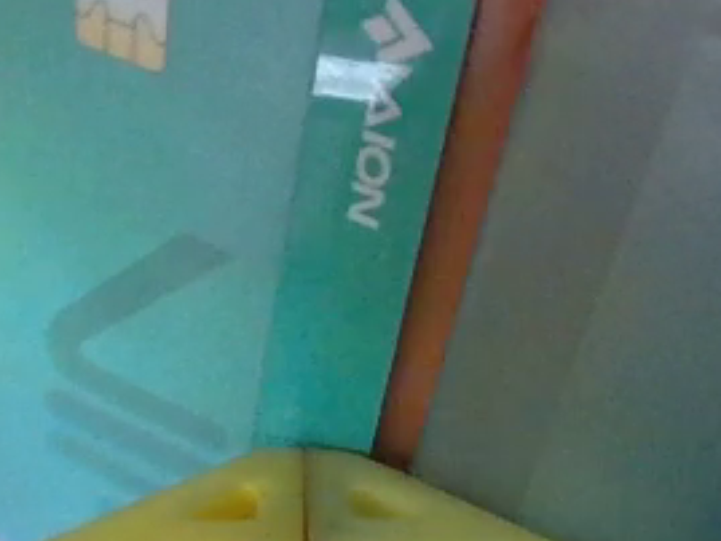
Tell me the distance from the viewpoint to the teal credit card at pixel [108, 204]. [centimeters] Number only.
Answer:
9.4
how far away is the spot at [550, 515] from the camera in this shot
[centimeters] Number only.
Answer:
8.8
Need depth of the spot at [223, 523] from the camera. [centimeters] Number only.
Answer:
7.9
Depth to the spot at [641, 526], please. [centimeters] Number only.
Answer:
8.4
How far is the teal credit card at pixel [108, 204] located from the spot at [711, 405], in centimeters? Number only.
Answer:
5.2
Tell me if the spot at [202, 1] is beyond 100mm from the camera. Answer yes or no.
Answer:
no
